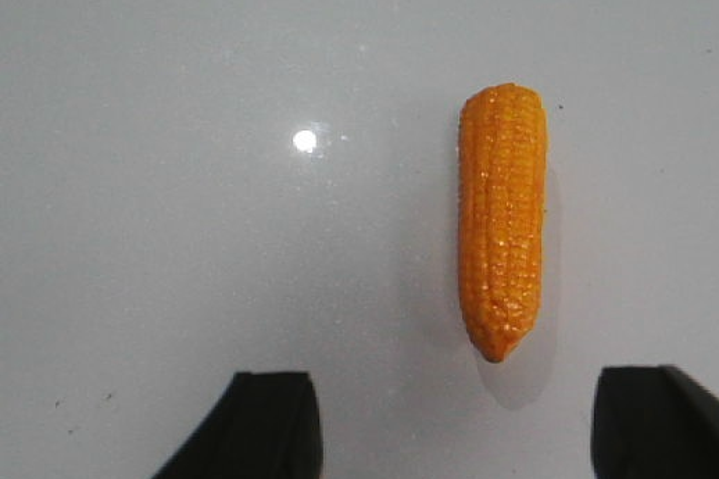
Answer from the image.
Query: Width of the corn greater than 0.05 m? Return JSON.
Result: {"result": false}
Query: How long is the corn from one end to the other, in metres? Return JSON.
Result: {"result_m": 0.130}
